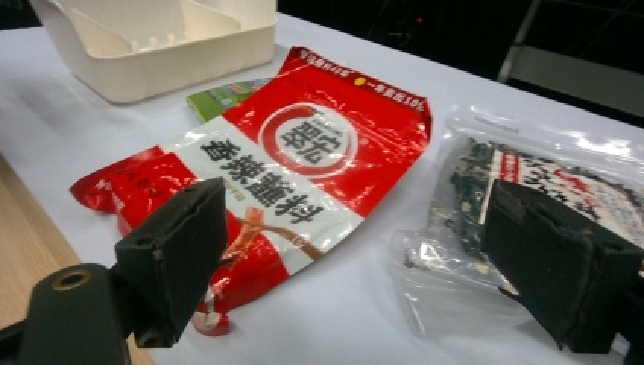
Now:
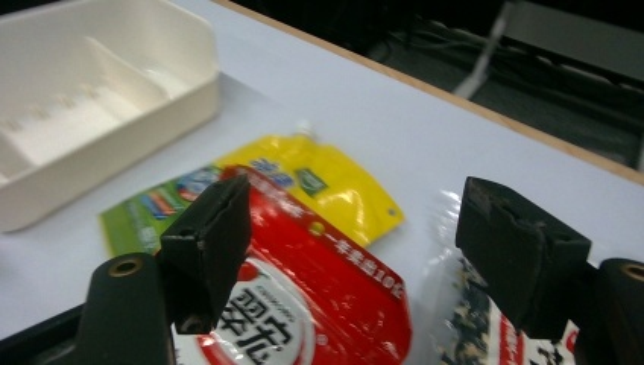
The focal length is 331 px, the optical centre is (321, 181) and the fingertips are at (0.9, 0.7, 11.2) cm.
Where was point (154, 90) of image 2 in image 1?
[230, 22]
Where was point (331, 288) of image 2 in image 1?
[370, 114]
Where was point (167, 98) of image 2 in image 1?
[241, 28]
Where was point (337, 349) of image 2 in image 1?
[377, 145]
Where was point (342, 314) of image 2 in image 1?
[379, 128]
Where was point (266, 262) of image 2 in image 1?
[319, 104]
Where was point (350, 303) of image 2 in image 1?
[385, 122]
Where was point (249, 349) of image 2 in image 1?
[307, 155]
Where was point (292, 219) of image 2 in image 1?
[340, 77]
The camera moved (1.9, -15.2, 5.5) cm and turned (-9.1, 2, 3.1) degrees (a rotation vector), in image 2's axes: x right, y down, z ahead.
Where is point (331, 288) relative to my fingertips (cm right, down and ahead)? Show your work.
In image 1: (370, 114)
Lens distortion: small
Corrected for the turn = (370, 114) rotated by (9.1, -2, -3.1) degrees = (355, 55)
Disparity in y = 55 - 288 = -233 px
Pixels from centre = 55 - 181 = -126 px
Depth = (focal length * move down - pixels from centre * move ahead) / disparity = (331 * (-15.2) - (-126) * 5.5) / (-233) = (-5031.2 - (-693)) / (-233) = -4338.2 / (-233) = 18.6 cm
Right of the camera = (x - centre x) * depth / focal length = (331 - 321) * 18.6 / 331 = 0.6 cm
Down from the camera = (y - centre y) * depth / focal length = (288 - 181) * 18.6 / 331 = 6.0 cm
Offset = (right, down, depth) - fingertips = (0.6, 6.0, 18.6) - (0.9, 0.7, 11.2) = (-0.3, 5.3, 7.4) cm
Is that point where the fingertips would close? no
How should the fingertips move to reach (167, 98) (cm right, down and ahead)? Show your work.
In image 1: (241, 28)
Lens distortion: small
Corrected for the turn = (241, 28) rotated by (9.1, -2, -3.1) degrees = (210, -38)
Disparity in y = -38 - 98 = -136 px
Pixels from centre = -38 - 181 = -219 px
Depth = (focal length * move down - pixels from centre * move ahead) / disparity = (331 * (-15.2) - (-219) * 5.5) / (-136) = (-5031.2 - (-1204.5)) / (-136) = -3826.7 / (-136) = 28.1 cm
Right of the camera ≈ -13.2 cm
Down from the camera ≈ -7.2 cm
Offset = (right, down, depth) - fingertips = (-13.2, -7.2, 28.1) - (0.9, 0.7, 11.2) = (-14.1, -7.9, 16.9) cm
Is that point where the fingertips would close? no
